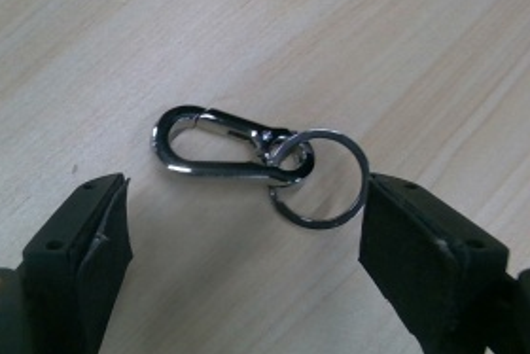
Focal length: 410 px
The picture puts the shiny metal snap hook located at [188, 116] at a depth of 0.122m.
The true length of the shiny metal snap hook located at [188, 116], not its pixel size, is 0.048m.
